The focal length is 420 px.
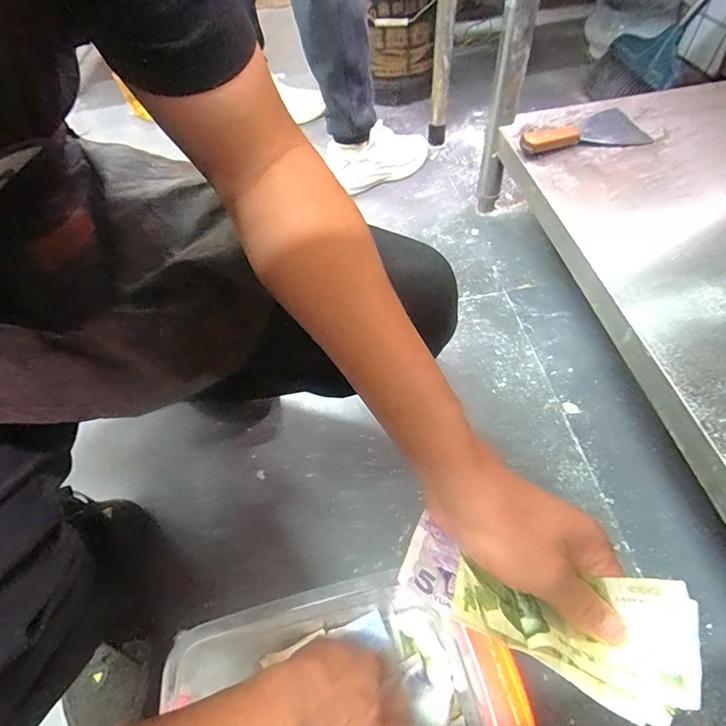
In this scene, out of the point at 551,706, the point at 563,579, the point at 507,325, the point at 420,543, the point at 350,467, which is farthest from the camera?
the point at 507,325

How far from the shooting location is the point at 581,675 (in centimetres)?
21.8

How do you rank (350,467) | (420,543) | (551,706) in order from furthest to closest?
(350,467) > (551,706) > (420,543)

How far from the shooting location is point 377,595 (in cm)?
39.0

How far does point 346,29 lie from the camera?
0.735 meters

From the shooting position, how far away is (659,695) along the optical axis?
0.706 feet

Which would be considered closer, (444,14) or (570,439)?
(570,439)

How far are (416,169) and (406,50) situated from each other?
1.128 feet

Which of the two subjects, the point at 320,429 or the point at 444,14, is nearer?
the point at 320,429

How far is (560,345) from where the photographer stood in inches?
27.91

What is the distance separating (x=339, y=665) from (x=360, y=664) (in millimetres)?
24

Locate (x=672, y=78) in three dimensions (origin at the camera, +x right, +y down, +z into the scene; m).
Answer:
(0.630, -0.580, 0.859)

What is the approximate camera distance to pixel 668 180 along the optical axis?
26.48 inches

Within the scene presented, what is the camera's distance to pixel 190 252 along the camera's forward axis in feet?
1.213

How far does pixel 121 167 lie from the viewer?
391 mm

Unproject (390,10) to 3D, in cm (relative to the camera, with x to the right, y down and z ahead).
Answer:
(6.7, -84.9, 101.5)

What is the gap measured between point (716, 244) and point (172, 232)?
0.668 m

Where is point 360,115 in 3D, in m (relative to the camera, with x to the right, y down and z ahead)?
(-0.005, -0.514, 0.876)

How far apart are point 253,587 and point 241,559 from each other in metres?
0.037

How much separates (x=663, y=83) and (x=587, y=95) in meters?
0.259

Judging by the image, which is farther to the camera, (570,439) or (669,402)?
(570,439)

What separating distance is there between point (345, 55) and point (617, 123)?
49.3 cm

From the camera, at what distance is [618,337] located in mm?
523
